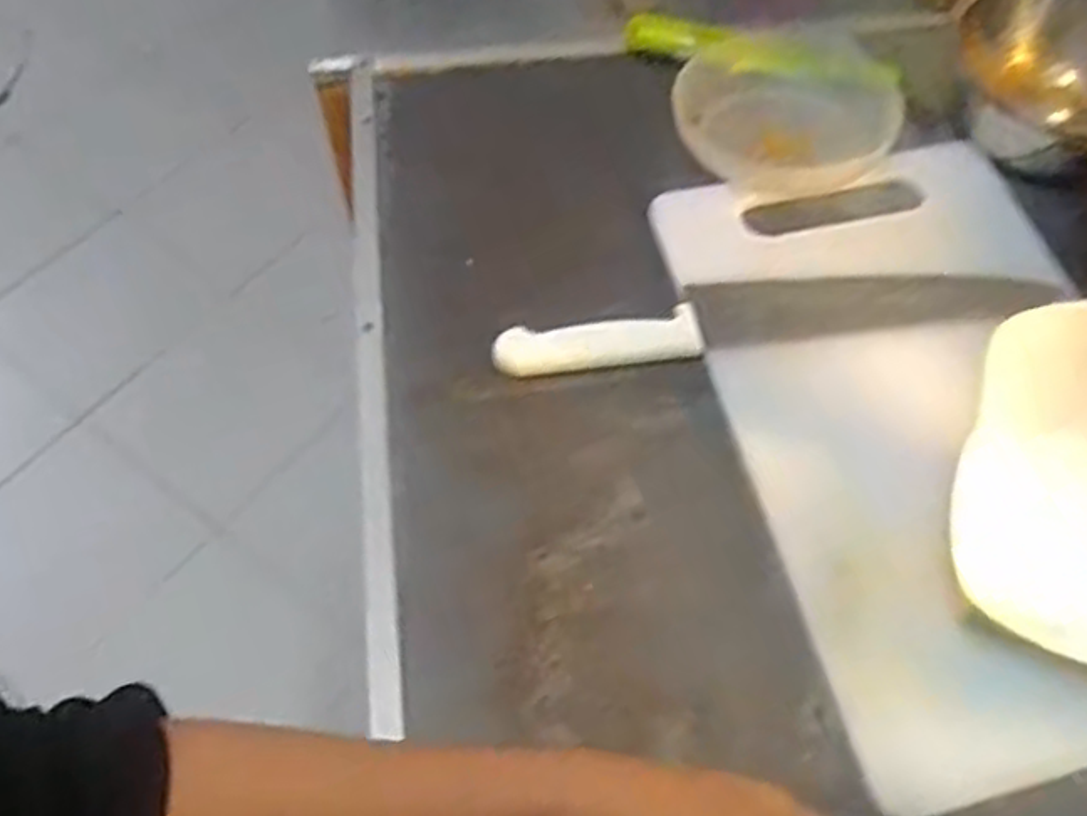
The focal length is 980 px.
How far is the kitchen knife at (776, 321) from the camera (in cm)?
61.5
